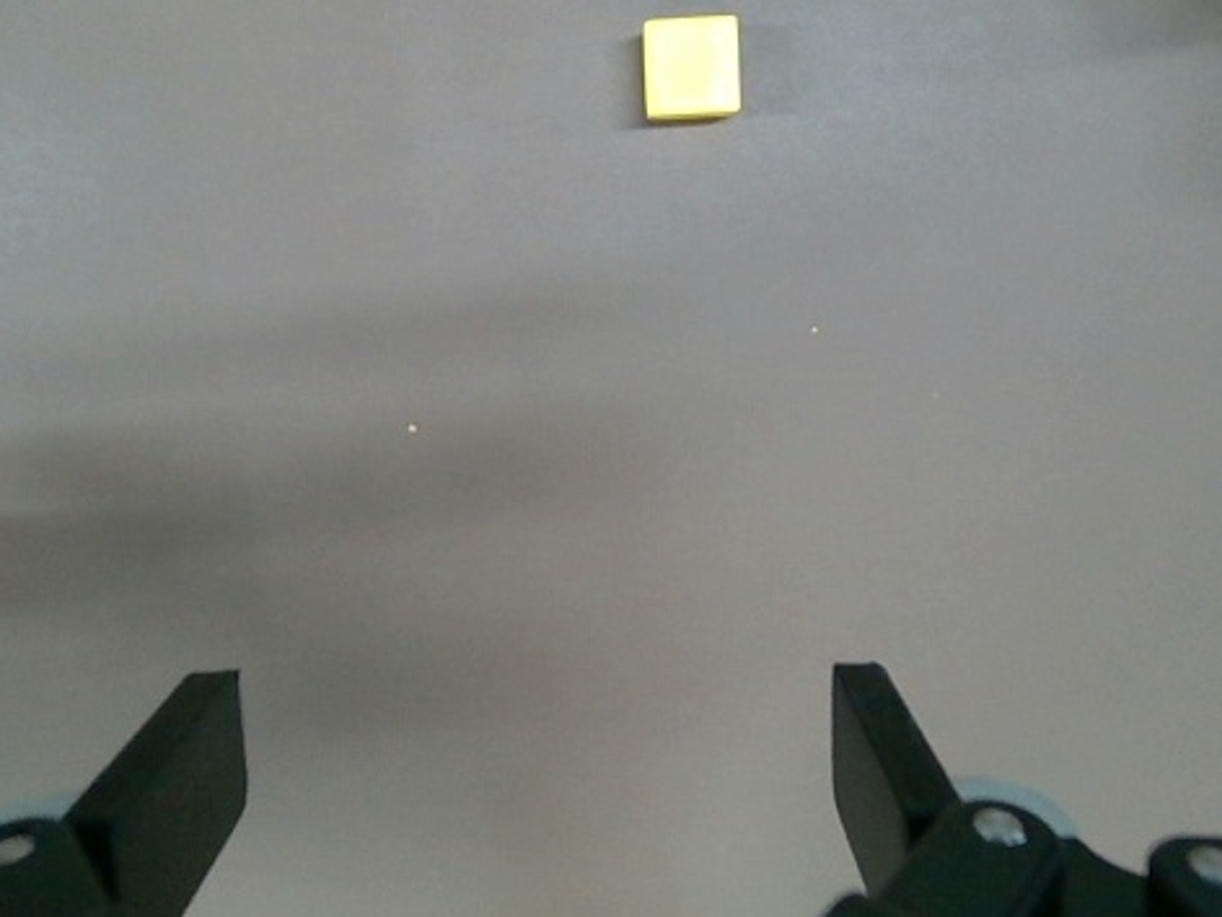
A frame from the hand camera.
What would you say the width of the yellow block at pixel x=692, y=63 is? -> About 1.9 inches.
